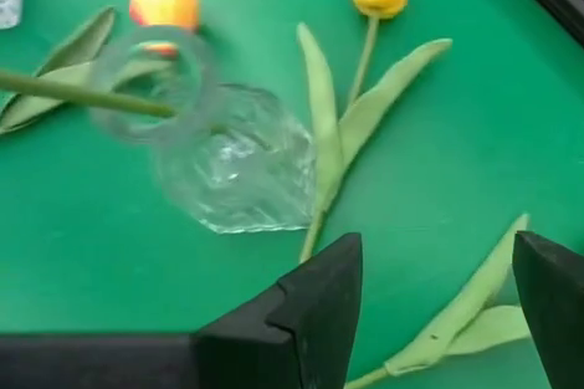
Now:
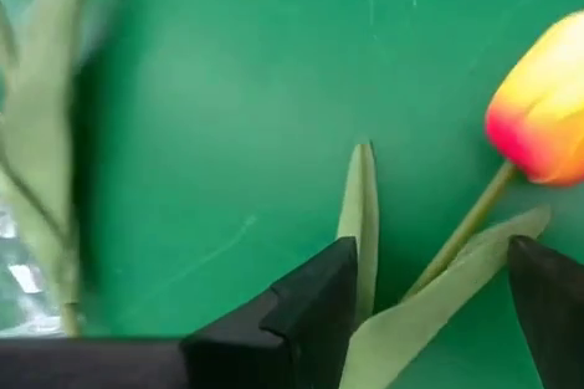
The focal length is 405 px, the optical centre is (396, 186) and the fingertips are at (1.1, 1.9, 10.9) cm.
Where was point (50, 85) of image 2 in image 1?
[386, 99]
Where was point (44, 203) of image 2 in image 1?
[342, 153]
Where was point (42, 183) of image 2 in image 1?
[348, 142]
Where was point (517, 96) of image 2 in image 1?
out of view
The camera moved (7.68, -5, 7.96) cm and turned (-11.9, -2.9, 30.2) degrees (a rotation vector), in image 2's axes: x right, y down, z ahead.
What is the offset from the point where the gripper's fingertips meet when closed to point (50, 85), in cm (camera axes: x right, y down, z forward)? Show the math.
Match in image 1: (386, 99)
Lens distortion: small
With the camera's turn undone = (386, 99) rotated by (11.9, 2.9, -30.2) degrees = (338, 23)
Shift in x = 338 - 50 = 288 px
Pixels from centre = 338 - 396 = -58 px
Depth = (focal length × move right - pixels from centre × move ahead) / shift = (405 × 7.68 - (-58) × 7.96) / 288 = (3110.4 - (-461.68)) / 288 = 3572.08 / 288 = 12.4 cm
Right of the camera = (x - centre x) × depth / focal length = (50 - 396) × 12.4 / 405 = -10.6 cm
Down from the camera = (y - centre y) × depth / focal length = (85 - 186) × 12.4 / 405 = -3.1 cm
Offset = (right, down, depth) - fingertips = (-10.6, -3.1, 12.4) - (1.1, 1.9, 10.9) = (-11.7, -5.0, 1.5) cm
Between the fingers? no
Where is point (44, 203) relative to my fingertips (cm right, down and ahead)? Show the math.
Match in image 1: (342, 153)
Lens distortion: small
With the camera's turn undone = (342, 153) rotated by (11.9, 2.9, -30.2) degrees = (329, 98)
Shift in x = 329 - 44 = 285 px
Pixels from centre = 329 - 396 = -67 px
Depth = (focal length × move right - pixels from centre × move ahead) / shift = (405 × 7.68 - (-67) × 7.96) / 285 = (3110.4 - (-533.32)) / 285 = 3643.72 / 285 = 12.8 cm
Right of the camera ≈ -11.3 cm
Down from the camera ≈ 0.5 cm
Offset = (right, down, depth) - fingertips = (-11.3, 0.5, 12.8) - (1.1, 1.9, 10.9) = (-12.4, -1.4, 1.9) cm
Between the fingers? no
